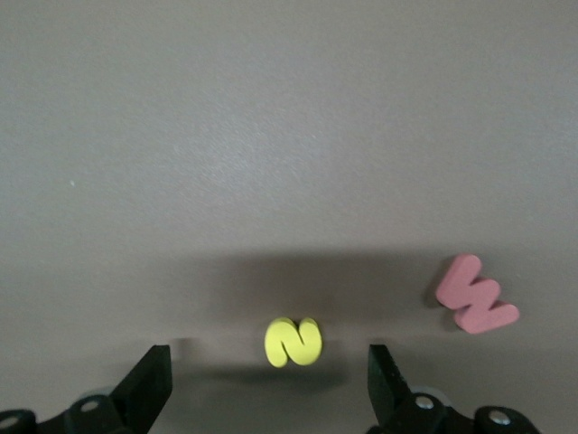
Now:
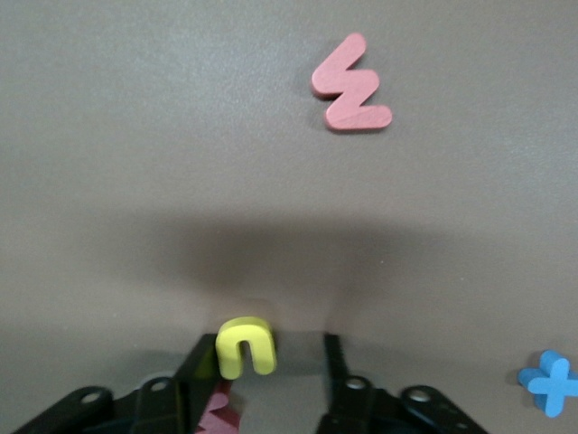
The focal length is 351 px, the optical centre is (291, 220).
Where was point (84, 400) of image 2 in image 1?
on the gripper
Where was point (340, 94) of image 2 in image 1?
[469, 306]
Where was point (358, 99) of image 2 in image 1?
[486, 305]
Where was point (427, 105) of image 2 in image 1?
[543, 288]
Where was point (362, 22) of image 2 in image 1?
[468, 239]
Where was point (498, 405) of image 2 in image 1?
out of view
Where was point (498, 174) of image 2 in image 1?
out of view
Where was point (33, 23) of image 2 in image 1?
[213, 312]
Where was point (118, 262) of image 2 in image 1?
out of view
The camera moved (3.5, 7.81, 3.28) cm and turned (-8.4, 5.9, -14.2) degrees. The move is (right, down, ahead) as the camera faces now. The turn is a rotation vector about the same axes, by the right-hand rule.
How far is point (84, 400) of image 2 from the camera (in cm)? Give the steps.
Match in image 1: it moves with the camera, so can't triangulate
Depth by eye ≈ 10.4 cm
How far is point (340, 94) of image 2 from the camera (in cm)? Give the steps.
Match in image 1: (469, 306)
Lens distortion: small
With the camera's turn undone = (469, 306) rotated by (8.4, -5.9, 14.2) degrees = (403, 284)
Parallax in y = 284 - 94 = 190 px
Pixels from centre = 284 - 220 = 64 px
Depth = (focal length × move down - pixels from centre × move ahead) / parallax = (351 × 7.81 - 64 × 3.28) / 190 = (2741.31 - 209.92) / 190 = 2531.39 / 190 = 13.3 cm
